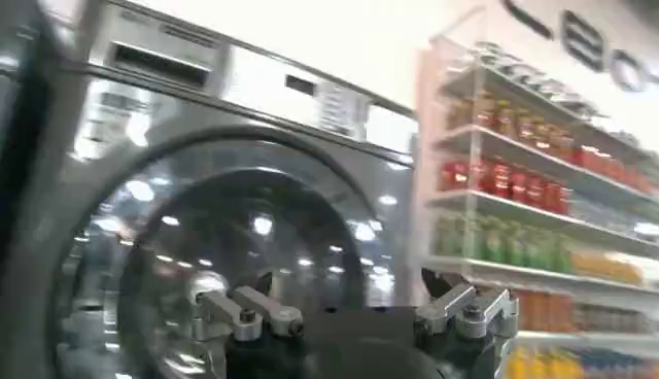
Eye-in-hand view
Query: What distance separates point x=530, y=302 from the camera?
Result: 182.8 cm
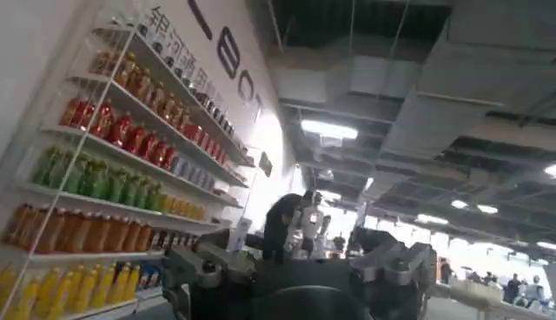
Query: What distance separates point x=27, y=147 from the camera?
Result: 148.2 cm
